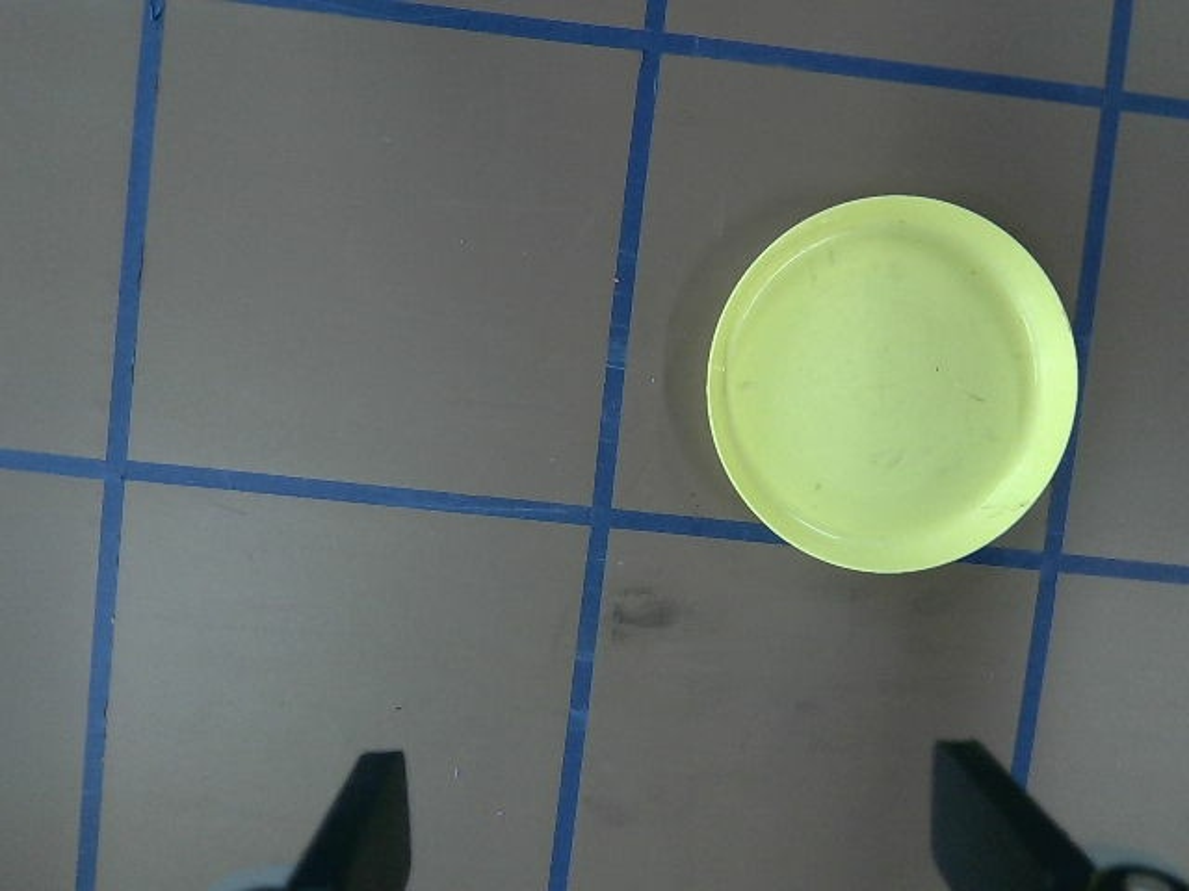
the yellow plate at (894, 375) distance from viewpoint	43 centimetres
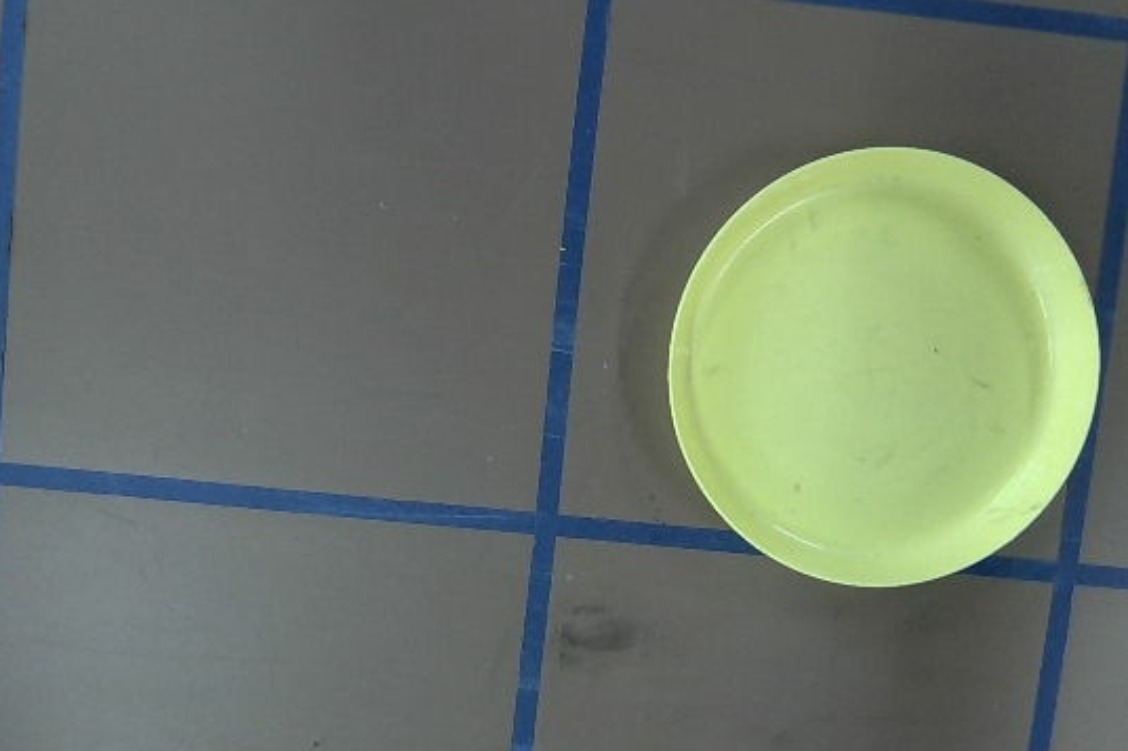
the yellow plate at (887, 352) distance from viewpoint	42 centimetres
